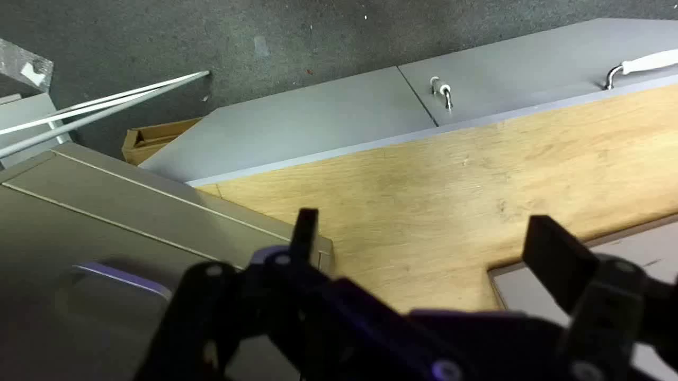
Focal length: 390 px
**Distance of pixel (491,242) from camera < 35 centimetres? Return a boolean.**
false

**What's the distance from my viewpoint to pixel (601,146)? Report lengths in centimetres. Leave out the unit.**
51.0

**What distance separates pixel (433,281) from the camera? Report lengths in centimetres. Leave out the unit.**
60.5

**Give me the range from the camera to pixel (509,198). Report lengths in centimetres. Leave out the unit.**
54.1

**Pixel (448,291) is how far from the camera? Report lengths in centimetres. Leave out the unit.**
61.2

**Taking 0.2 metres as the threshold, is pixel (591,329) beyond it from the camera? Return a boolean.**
false

